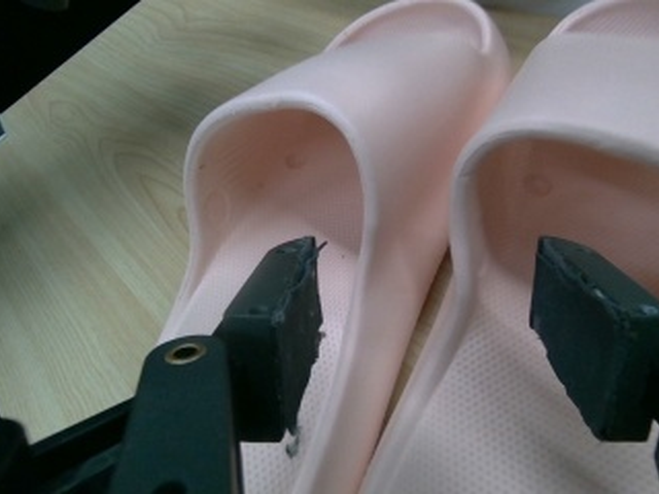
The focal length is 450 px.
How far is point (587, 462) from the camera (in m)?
0.134
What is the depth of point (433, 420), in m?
0.153
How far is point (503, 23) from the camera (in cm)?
24.6
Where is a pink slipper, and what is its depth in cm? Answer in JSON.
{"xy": [379, 147], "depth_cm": 13.7}
